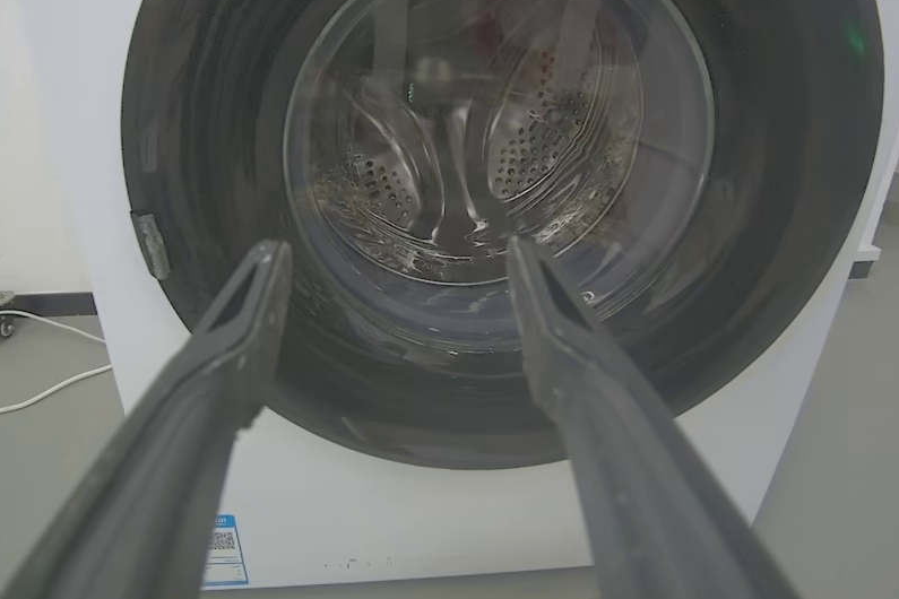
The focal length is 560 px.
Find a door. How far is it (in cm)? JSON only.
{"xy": [775, 113], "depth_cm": 36.4}
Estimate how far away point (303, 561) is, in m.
0.57
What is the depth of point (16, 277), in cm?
108.1
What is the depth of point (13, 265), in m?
1.07
